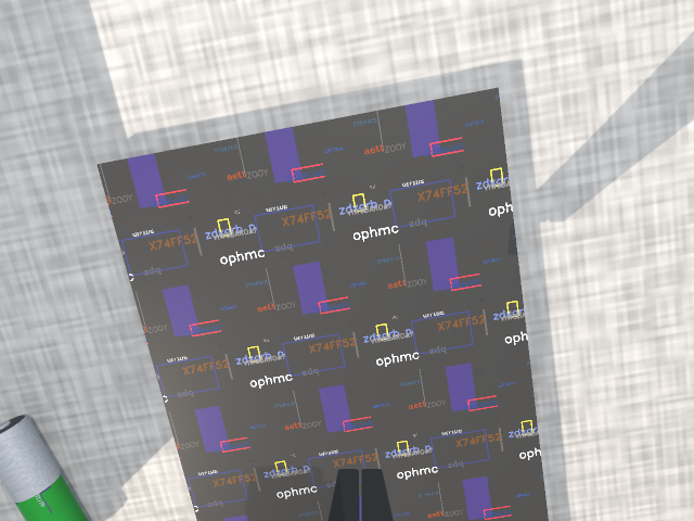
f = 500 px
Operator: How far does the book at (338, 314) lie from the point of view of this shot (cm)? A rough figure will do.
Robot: 22 centimetres
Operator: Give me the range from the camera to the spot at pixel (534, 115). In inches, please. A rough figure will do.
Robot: 8 inches
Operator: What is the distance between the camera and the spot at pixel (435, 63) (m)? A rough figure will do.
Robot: 0.21 metres
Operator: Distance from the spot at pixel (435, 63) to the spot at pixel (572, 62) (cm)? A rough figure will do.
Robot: 6 centimetres
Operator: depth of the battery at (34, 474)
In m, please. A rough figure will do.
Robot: 0.23 metres
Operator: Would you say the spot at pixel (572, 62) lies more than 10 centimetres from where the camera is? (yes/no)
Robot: Yes
